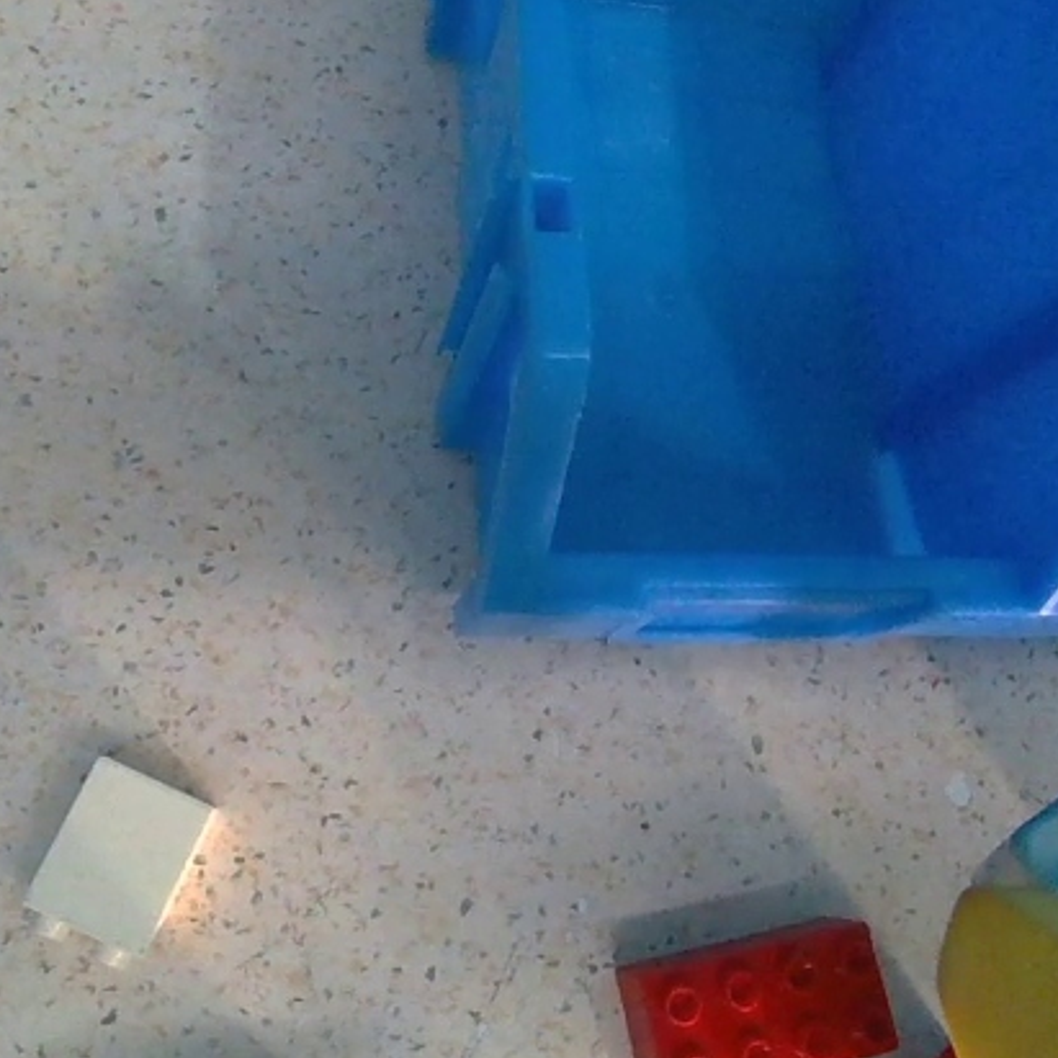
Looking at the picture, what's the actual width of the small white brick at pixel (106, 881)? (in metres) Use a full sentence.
The width of the small white brick at pixel (106, 881) is 0.031 m.
